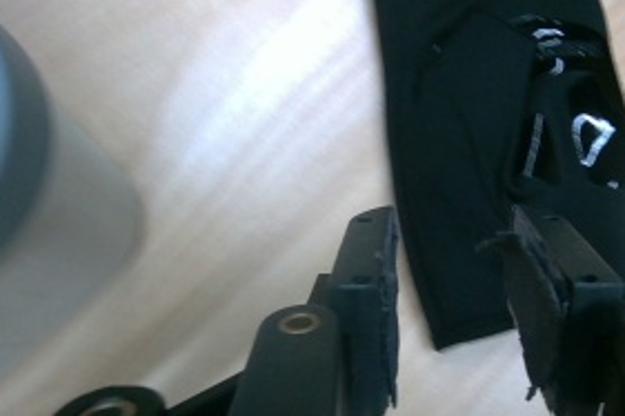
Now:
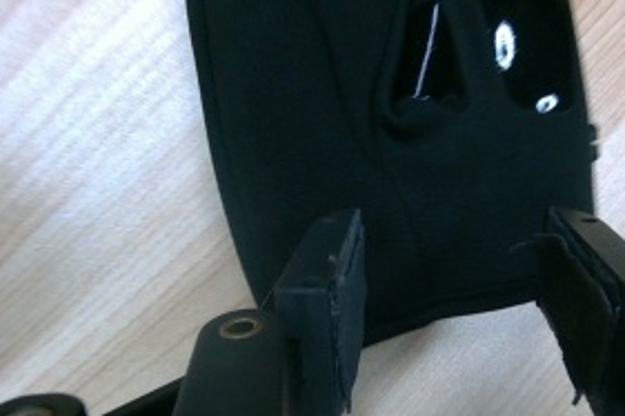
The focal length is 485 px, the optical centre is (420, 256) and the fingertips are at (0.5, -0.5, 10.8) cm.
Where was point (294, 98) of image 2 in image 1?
[451, 179]
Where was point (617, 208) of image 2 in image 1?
out of view
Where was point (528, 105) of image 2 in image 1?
[600, 182]
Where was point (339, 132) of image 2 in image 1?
[477, 200]
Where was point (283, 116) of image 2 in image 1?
[444, 191]
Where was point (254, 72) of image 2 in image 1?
[426, 163]
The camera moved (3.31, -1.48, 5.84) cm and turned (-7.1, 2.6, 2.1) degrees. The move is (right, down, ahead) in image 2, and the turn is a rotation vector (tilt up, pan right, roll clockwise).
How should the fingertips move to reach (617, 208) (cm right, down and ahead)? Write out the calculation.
Same point in image 1: out of view, so can't triangulate
Depth by eye ≈ 14.9 cm
Right of the camera = (x − centre x) × depth ÷ focal length = (617 − 420) × 14.9 ÷ 485 = 6.1 cm
Down from the camera = (y − centre y) × depth ÷ focal length = (208 − 256) × 14.9 ÷ 485 = -1.5 cm
From the fingertips = (right, down, depth) − fingertips = (6.1, -1.5, 14.9) − (0.5, -0.5, 10.8) = (5.6, -1.0, 4.1) cm
Would the fingertips close on that exact spot? no
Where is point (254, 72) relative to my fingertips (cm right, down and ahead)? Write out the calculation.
Same point in image 1: (426, 163)
Lens distortion: small
With the camera's turn undone = (426, 163) rotated by (7.1, -2.6, -2.1) degrees = (399, 99)
Shift in x = 399 − 254 = 145 px
Pixels from centre = 399 − 420 = -21 px
Depth = (focal length × move right − pixels from centre × move ahead) ÷ shift = (485 × 3.31 − (-21) × 5.84) ÷ 145 = (1605.35 − (-122.64)) ÷ 145 = 1727.99 ÷ 145 = 11.9 cm
Right of the camera = (x − centre x) × depth ÷ focal length = (254 − 420) × 11.9 ÷ 485 = -4.1 cm
Down from the camera = (y − centre y) × depth ÷ focal length = (72 − 256) × 11.9 ÷ 485 = -4.5 cm
From the fingertips = (right, down, depth) − fingertips = (-4.1, -4.5, 11.9) − (0.5, -0.5, 10.8) = (-4.6, -4.0, 1.1) cm
Would the fingertips close on that exact spot? no
